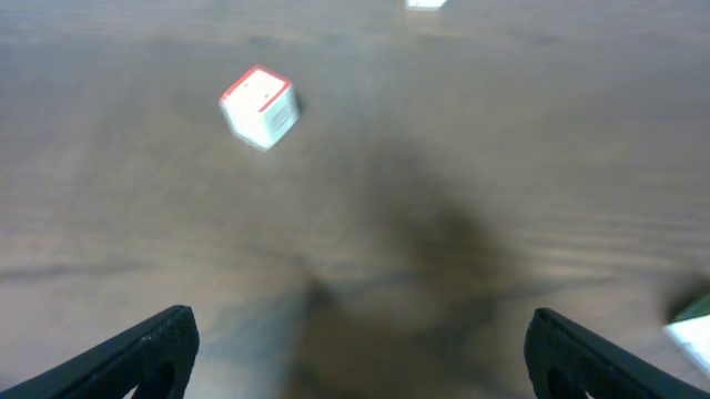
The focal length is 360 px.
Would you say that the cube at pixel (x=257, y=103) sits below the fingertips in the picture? no
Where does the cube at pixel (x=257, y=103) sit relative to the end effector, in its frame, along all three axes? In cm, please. 5.7 to the left, 3.1 up, 13.9 forward
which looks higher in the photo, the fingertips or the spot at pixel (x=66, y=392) the fingertips
